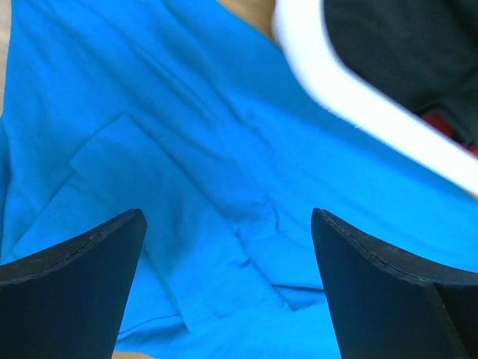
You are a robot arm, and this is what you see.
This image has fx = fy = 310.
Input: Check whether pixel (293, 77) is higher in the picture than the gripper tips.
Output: Yes.
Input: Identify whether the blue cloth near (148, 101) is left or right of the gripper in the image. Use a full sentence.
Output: Relative to my fingers, the blue cloth near (148, 101) is on my left.
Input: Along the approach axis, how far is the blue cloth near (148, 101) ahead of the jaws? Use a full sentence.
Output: The blue cloth near (148, 101) lies ahead of the gripper tips, along the gripper axis, by 6.8 centimeters.
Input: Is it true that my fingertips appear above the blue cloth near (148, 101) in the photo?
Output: No.
